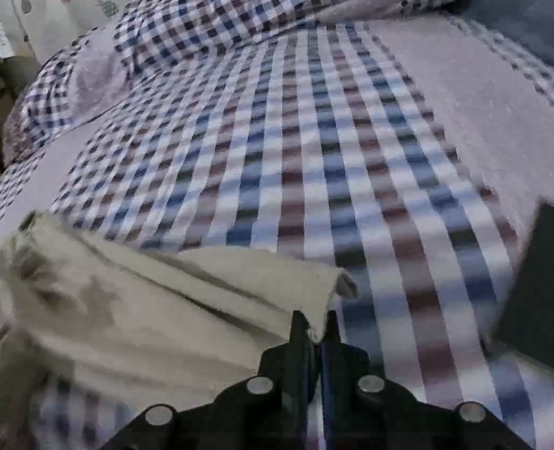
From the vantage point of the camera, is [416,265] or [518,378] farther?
[416,265]

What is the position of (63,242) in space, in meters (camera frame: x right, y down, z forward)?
(-0.257, 0.019, 0.333)

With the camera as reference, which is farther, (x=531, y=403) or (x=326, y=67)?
(x=326, y=67)

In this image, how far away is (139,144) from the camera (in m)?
0.56

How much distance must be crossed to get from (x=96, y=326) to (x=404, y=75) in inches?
21.63

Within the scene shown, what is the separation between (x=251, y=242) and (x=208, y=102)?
0.40 metres

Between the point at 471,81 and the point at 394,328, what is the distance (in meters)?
0.45

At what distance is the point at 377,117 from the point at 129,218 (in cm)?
36.1

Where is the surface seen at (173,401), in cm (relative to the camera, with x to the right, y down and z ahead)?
(-8.0, 12.9, 21.0)

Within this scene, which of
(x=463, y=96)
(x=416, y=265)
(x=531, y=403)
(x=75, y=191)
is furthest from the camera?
(x=75, y=191)

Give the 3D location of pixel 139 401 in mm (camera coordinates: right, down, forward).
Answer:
(-114, 138, 219)

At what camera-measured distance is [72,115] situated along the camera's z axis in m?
0.83

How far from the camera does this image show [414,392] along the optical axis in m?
0.18

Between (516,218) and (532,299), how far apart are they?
0.09 m

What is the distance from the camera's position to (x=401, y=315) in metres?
0.22

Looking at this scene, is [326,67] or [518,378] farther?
[326,67]

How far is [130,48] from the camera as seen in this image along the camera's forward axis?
2.470 feet

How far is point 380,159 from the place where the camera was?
36.6 centimetres

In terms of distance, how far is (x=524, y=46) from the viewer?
496mm

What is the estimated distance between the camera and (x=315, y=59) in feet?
1.95

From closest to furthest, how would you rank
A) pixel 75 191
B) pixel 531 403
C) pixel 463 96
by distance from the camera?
1. pixel 531 403
2. pixel 463 96
3. pixel 75 191

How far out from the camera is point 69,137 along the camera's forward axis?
0.77 meters

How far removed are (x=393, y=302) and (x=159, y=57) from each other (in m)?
0.87
